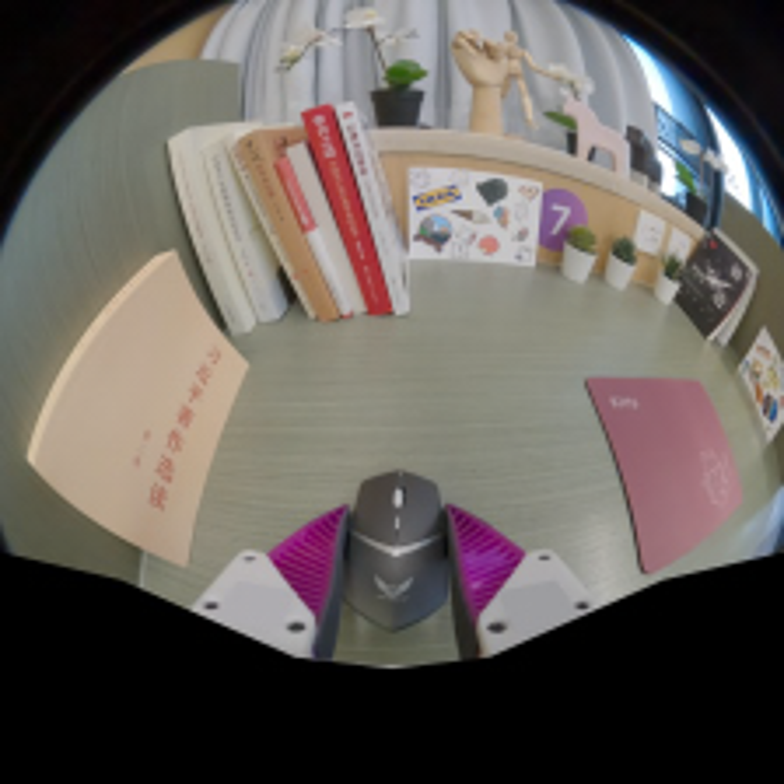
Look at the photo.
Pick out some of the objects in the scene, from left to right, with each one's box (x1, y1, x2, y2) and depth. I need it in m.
- white book: [168, 126, 256, 336]; 0.270 m
- white book: [203, 136, 287, 322]; 0.293 m
- brown book: [231, 126, 340, 322]; 0.192 m
- white book: [287, 144, 368, 315]; 0.215 m
- red book: [301, 105, 392, 315]; 0.249 m
- white book: [336, 102, 410, 315]; 0.244 m
- white sticker sheet: [410, 168, 542, 266]; 0.400 m
- small potted plant: [560, 224, 595, 284]; 0.384 m
- small potted plant: [606, 238, 637, 290]; 0.383 m

